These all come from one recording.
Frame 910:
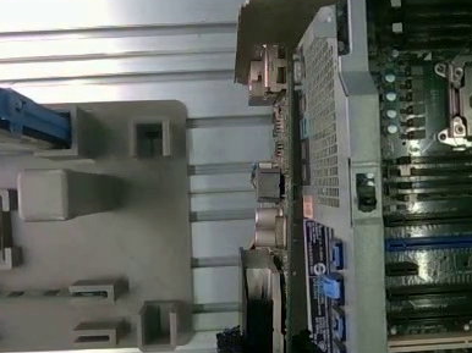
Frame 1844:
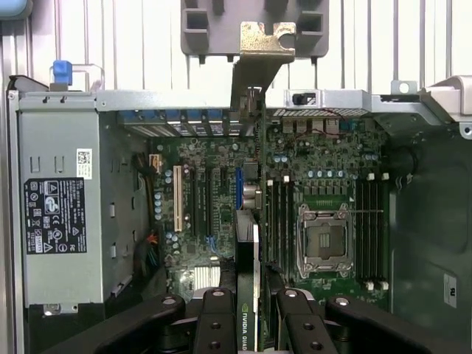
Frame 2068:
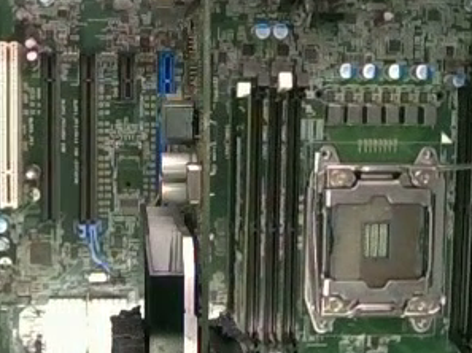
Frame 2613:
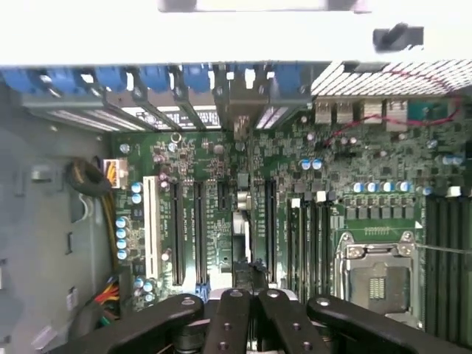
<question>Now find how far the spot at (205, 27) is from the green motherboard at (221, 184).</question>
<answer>About 16.2 cm.</answer>
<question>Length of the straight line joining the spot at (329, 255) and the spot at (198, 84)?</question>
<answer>About 19.4 cm.</answer>
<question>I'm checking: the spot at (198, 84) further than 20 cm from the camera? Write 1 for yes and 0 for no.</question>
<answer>0</answer>
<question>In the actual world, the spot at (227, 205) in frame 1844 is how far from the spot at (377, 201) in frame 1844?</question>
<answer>About 20.7 cm.</answer>
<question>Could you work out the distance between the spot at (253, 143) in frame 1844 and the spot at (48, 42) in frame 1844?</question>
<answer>About 32.3 cm.</answer>
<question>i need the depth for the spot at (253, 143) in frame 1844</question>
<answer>About 39.5 cm.</answer>
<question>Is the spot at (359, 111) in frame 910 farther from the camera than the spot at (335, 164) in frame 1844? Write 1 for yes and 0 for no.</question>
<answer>0</answer>
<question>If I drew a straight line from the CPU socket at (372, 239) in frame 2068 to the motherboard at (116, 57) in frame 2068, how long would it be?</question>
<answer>About 17.0 cm.</answer>
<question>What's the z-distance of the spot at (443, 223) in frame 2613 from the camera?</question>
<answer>About 25.7 cm.</answer>
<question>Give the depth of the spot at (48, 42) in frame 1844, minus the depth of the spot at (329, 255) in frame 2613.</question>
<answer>14.9 cm.</answer>
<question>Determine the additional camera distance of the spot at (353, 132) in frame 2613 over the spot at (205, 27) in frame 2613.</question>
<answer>About 15.0 cm.</answer>
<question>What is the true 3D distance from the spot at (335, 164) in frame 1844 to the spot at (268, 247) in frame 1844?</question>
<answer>About 14.6 cm.</answer>
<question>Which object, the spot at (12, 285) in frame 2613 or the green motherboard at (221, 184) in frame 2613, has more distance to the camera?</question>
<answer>The green motherboard at (221, 184) in frame 2613.</answer>
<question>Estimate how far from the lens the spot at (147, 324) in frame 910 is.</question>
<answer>About 37.6 cm.</answer>
